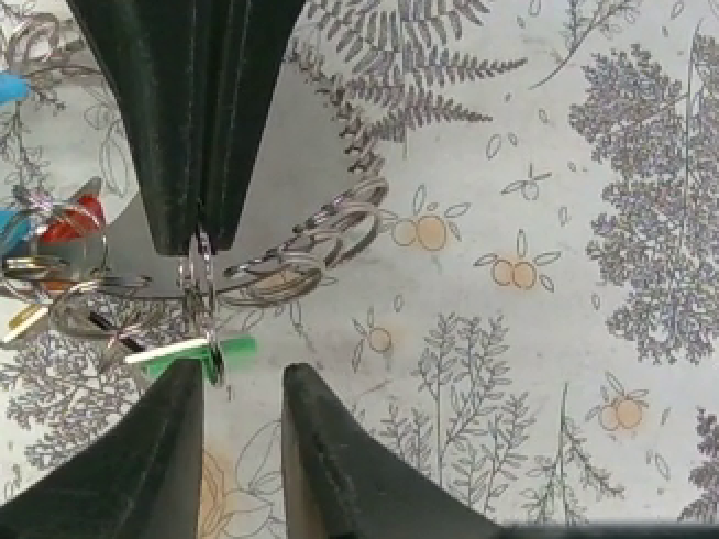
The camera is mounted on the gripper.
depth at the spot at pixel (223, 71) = 12.2 centimeters
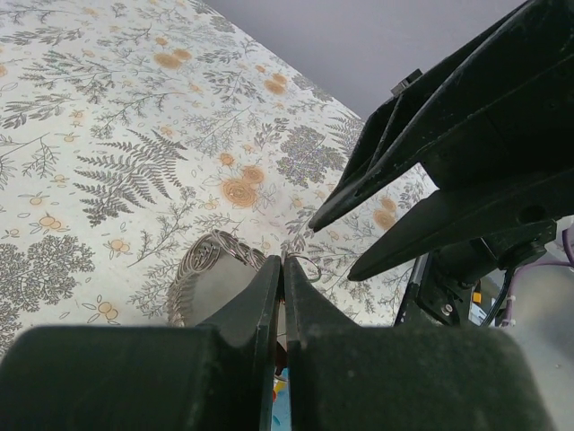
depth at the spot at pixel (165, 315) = 29.1 centimeters
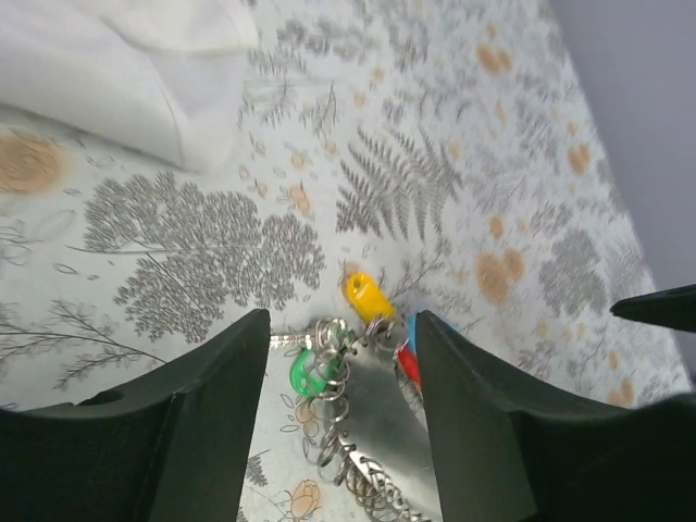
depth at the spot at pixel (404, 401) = 27.0 centimeters
